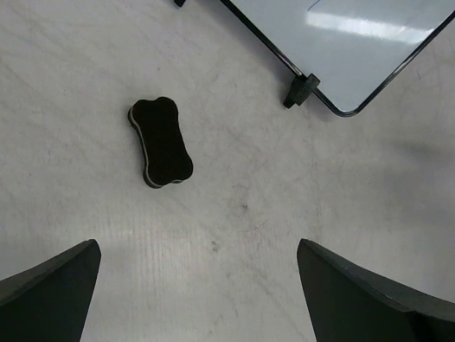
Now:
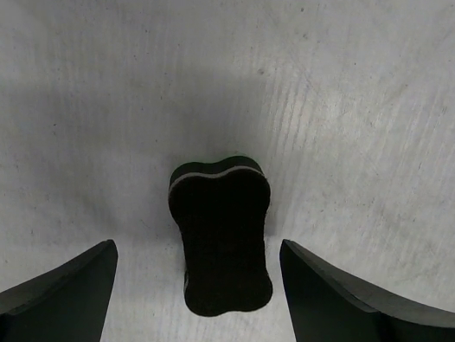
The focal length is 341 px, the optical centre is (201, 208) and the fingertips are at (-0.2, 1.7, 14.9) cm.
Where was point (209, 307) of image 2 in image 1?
[161, 177]
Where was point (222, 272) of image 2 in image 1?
[165, 153]
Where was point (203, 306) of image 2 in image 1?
[158, 176]
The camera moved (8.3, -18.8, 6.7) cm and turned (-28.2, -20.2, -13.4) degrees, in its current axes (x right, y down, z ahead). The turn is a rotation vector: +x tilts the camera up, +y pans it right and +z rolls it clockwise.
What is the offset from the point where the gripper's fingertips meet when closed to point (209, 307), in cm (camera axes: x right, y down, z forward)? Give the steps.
Same point in image 1: (161, 177)
Lens distortion: small
Corrected for the turn = (161, 177) rotated by (28.2, 20.2, 13.4) degrees = (323, -16)
Disparity in y = -16 - 307 = -323 px
Pixels from centre = -16 - 208 = -224 px
Depth = (focal length × move down - pixels from centre × move ahead) / disparity = (341 × (-18.8) - (-224) × 6.7) / (-323) = (-6410.8 - (-1500.8)) / (-323) = -4910 / (-323) = 15.2 cm
Right of the camera = (x - centre x) × depth / focal length = (209 - 201) × 15.2 / 341 = 0.4 cm
Down from the camera = (y - centre y) × depth / focal length = (307 - 208) × 15.2 / 341 = 4.4 cm
From the fingertips = (right, down, depth) - fingertips = (0.4, 4.4, 15.2) - (-0.2, 1.7, 14.9) = (0.6, 2.7, 0.3) cm
Between the fingers? no
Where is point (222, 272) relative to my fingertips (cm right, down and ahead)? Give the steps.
Same point in image 1: (165, 153)
Lens distortion: small
Corrected for the turn = (165, 153) rotated by (28.2, 20.2, 13.4) degrees = (338, -52)
Disparity in y = -52 - 272 = -324 px
Pixels from centre = -52 - 208 = -260 px
Depth = (focal length × move down - pixels from centre × move ahead) / disparity = (341 × (-18.8) - (-260) × 6.7) / (-324) = (-6410.8 - (-1742)) / (-324) = -4668.8 / (-324) = 14.4 cm
Right of the camera = (x - centre x) × depth / focal length = (222 - 201) × 14.4 / 341 = 0.9 cm
Down from the camera = (y - centre y) × depth / focal length = (272 - 208) × 14.4 / 341 = 2.7 cm
From the fingertips = (right, down, depth) - fingertips = (0.9, 2.7, 14.4) - (-0.2, 1.7, 14.9) = (1.1, 1.0, -0.5) cm
Between the fingers? yes
